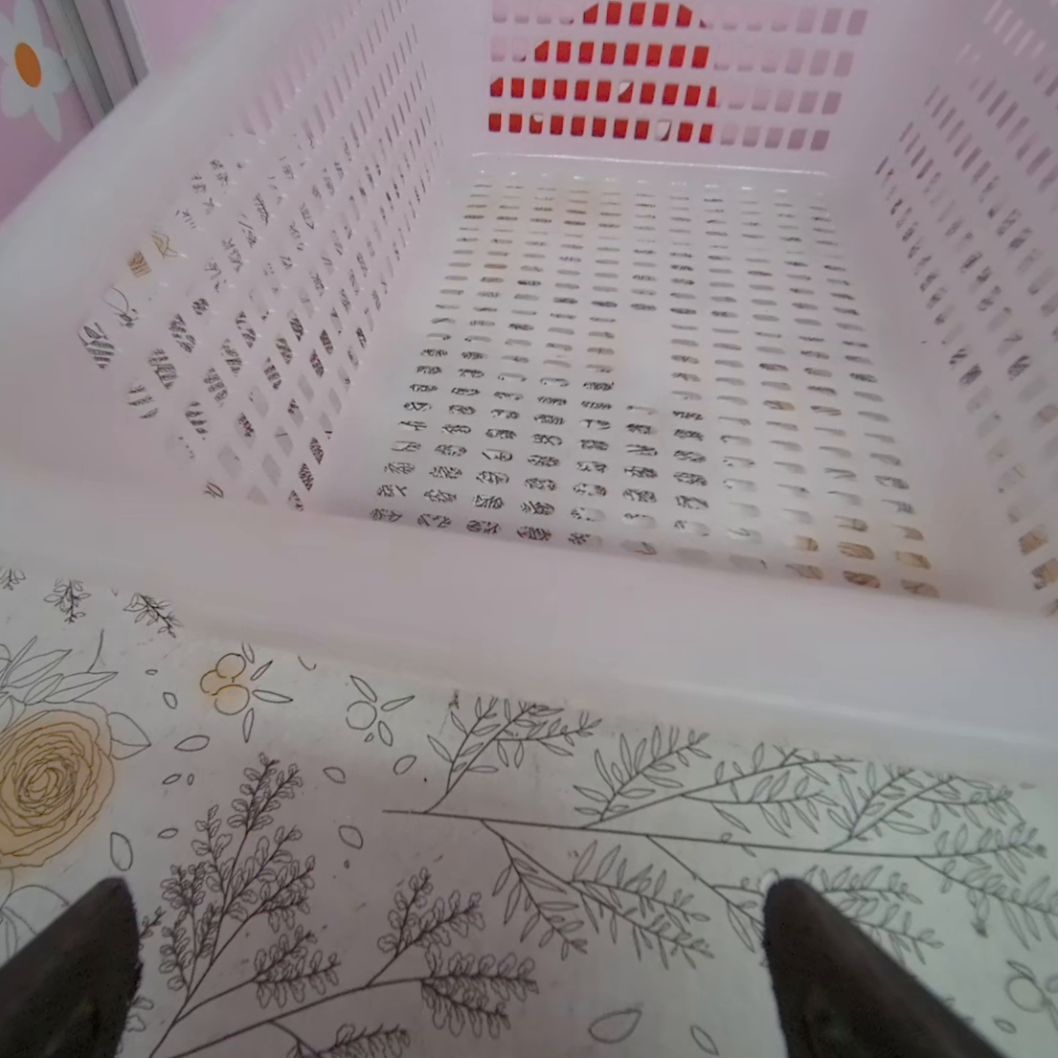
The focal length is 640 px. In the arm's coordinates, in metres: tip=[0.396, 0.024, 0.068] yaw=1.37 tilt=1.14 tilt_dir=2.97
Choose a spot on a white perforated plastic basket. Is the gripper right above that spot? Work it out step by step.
White perforated plastic basket: at (753, 335)
Where the gripper would land: (464, 976)
Offset right in the image ≈ 0.116 m
Offset up in the image ≈ 0.194 m
Image right, in the arm's axes = (cos(yaw), sin(yaw)) = (cos(1.37), sin(1.37)) = (0.199, 0.980)
Image up, in the arm's axes = (-sin(yaw), cos(yaw)) = (-0.980, 0.199)
Move = offset right * image right + offset up * image up = 0.116 * (0.199, 0.980) + 0.194 * (-0.980, 0.199) = (-0.167, 0.152) m
Goal = tip + move = (0.396, 0.024) + (-0.167, 0.152) = (0.229, 0.176) m
Length of the move = sqrt((-0.167)^2 + 0.152^2) = 0.226 m
Lined up (within 0.02 m)? 0.226 >= 0.02, so no
